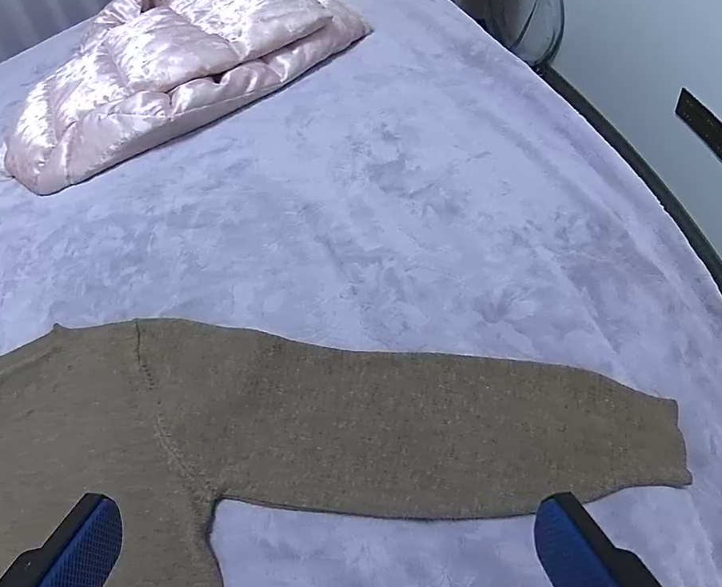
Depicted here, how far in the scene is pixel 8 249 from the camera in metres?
0.56

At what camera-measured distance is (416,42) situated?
0.69 meters

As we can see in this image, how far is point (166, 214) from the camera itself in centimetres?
52.4

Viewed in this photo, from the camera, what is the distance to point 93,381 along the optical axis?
0.41 m

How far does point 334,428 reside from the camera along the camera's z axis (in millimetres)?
368

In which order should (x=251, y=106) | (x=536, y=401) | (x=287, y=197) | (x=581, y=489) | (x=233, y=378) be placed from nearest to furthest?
(x=581, y=489) < (x=536, y=401) < (x=233, y=378) < (x=287, y=197) < (x=251, y=106)

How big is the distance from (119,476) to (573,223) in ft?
1.59

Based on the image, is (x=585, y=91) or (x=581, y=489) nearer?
(x=581, y=489)

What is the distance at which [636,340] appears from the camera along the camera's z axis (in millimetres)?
384

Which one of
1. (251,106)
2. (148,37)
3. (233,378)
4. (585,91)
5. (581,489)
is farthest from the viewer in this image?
(585,91)

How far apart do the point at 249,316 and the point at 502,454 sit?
0.818 feet

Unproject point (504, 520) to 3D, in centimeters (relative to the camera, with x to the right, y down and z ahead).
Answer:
(10.4, 15.6, 30.8)

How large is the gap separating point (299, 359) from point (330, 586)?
0.18 m

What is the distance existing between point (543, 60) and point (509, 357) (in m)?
1.65

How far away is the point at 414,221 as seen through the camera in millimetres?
463

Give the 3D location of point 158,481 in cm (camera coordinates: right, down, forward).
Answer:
(-16.5, 15.1, 35.5)

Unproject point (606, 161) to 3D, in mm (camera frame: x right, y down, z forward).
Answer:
(275, -154, 489)

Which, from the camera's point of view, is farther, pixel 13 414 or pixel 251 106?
pixel 251 106

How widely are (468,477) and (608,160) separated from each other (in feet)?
1.26

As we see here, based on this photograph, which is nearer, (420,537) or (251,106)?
(420,537)

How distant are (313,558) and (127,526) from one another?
15.9 centimetres

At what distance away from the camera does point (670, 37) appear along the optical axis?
3.205 ft

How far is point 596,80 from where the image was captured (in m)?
1.39
